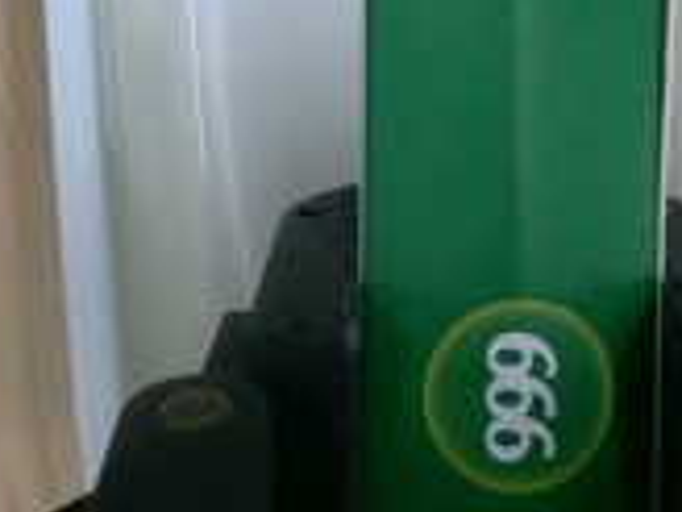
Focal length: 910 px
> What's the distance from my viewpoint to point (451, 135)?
3.2in
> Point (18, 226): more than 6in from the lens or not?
Yes
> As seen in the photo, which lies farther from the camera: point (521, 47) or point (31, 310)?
Point (31, 310)
